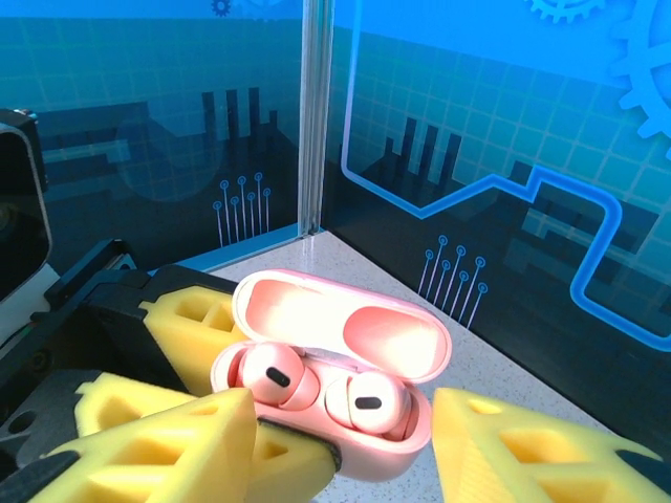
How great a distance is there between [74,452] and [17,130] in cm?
8.4

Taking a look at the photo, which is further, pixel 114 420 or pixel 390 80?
pixel 390 80

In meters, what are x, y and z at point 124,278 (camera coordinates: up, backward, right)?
(-0.007, -0.131, -0.068)

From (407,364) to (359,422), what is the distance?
0.02 m

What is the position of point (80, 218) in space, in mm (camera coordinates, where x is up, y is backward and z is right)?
(59, -642, -405)

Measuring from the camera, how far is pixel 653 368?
0.49 metres

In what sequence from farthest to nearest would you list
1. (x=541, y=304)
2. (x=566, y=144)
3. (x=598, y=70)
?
(x=541, y=304) → (x=566, y=144) → (x=598, y=70)

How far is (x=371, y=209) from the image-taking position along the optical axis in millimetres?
797

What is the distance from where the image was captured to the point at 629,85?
0.43 metres

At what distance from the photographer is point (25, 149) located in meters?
0.11

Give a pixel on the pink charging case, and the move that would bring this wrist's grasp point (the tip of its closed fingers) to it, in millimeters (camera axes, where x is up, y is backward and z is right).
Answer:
[346,335], offset (13, -17, 1)

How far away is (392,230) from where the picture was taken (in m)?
0.77

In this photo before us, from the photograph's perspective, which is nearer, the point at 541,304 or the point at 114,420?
the point at 114,420

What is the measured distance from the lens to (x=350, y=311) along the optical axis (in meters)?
0.11

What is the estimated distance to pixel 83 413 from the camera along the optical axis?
9.6 cm

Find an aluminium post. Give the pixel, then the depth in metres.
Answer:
(315, 115), 0.809 metres

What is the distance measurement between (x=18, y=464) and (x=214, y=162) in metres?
0.71

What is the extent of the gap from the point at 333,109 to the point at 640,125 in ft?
1.68

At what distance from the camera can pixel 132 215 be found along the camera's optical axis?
0.69 m
